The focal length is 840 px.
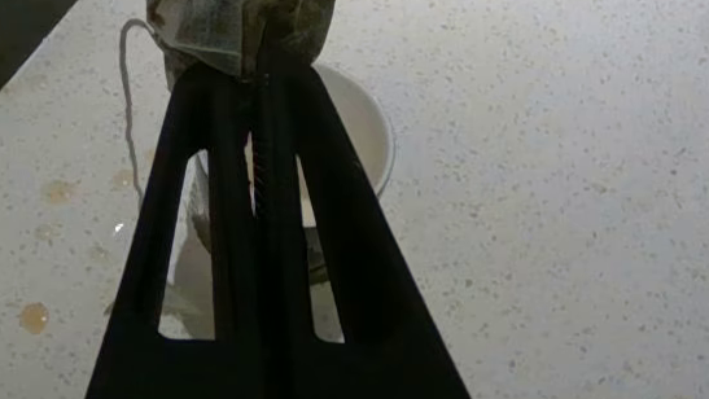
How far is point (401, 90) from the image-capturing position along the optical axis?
51.5cm

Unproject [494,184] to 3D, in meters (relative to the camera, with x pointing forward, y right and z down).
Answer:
(0.494, 0.075, -0.010)

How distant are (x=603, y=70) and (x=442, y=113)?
106mm

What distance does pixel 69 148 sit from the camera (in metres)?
0.464

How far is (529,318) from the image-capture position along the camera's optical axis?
1.509 ft

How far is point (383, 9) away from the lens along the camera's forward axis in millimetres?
542

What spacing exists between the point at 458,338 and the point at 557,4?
0.787 feet

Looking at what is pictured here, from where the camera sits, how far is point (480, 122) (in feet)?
1.678

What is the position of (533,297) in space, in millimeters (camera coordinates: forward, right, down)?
(466, 88, 49)

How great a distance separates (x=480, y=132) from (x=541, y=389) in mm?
147

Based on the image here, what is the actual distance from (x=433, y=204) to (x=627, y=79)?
15.4 cm

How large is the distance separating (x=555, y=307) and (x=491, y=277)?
0.110 ft

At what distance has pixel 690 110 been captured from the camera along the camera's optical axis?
53.6 centimetres

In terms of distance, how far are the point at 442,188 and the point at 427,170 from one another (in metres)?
0.013

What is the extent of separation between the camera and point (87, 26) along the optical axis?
50.2cm

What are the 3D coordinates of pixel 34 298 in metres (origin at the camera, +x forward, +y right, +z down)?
(0.422, -0.168, 0.053)

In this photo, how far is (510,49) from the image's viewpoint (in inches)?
21.28

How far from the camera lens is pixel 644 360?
0.459m
